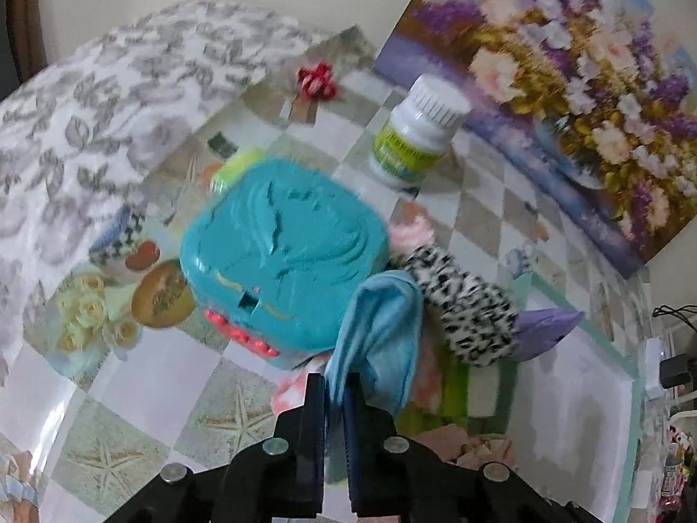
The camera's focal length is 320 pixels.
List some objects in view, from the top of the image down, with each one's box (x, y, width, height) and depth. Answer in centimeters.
red hair clip: [296, 61, 41, 39]; 28.9 cm
white pill bottle: [369, 74, 103, 115]; 22.5 cm
teal plastic box: [180, 158, 207, 211]; 12.5 cm
leopard print scrunchie: [403, 244, 115, 123]; 14.8 cm
purple fabric: [510, 308, 74, 54]; 19.6 cm

